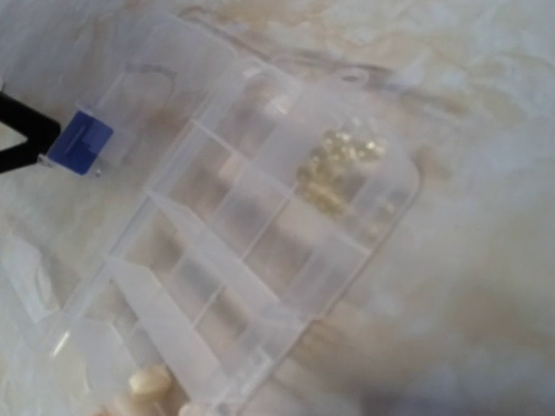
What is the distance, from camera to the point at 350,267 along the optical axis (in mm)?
114

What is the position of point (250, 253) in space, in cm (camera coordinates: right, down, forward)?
(-0.8, 1.3, 13.2)

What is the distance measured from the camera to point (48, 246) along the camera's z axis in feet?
0.645

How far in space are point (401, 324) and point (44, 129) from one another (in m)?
0.175

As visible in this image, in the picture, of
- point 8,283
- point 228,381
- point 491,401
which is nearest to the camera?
point 491,401

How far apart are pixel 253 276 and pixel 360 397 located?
1.77 inches

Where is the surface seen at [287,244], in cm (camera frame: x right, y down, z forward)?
(0.3, 1.0, 12.6)

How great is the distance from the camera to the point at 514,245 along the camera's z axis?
9.4 centimetres

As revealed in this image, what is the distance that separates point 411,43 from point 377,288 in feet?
0.228

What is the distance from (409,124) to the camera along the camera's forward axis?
0.385ft

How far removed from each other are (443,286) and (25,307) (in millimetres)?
180

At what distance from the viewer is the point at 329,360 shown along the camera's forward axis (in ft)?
0.356

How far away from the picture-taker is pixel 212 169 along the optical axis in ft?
0.499

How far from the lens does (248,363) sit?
4.75 inches

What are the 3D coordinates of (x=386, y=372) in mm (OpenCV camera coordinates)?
(25, 37, 100)

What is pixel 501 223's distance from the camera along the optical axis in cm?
9.7

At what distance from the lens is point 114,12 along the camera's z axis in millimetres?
238

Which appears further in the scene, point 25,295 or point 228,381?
point 25,295

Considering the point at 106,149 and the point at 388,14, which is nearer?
the point at 388,14

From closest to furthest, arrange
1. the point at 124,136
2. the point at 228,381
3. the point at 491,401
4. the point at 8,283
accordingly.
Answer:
the point at 491,401 < the point at 228,381 < the point at 124,136 < the point at 8,283

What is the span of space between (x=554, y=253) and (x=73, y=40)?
0.273m

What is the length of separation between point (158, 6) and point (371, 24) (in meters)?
0.124

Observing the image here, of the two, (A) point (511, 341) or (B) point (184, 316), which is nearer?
(A) point (511, 341)
